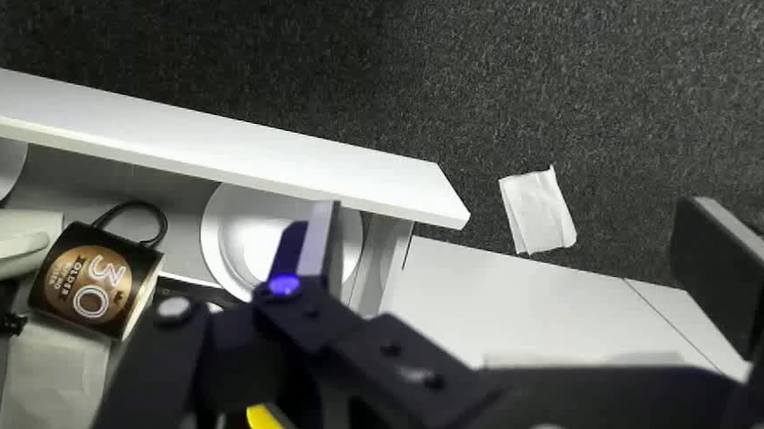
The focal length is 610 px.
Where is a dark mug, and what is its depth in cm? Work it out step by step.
Position in the image: (96, 277)
Endpoints: (79, 325), (123, 204)
Size in pixels = sqrt((123 - 79)^2 + (325 - 204)^2) = 129 px
Real size: about 12.3 cm
Distance = focal length * real size / size in pixels = 610 * 12.3 / 129 = 58.2 cm
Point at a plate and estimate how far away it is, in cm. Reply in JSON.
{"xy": [250, 215], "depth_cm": 58.8}
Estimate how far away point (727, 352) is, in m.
1.091
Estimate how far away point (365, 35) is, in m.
1.290
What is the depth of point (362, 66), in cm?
130.6
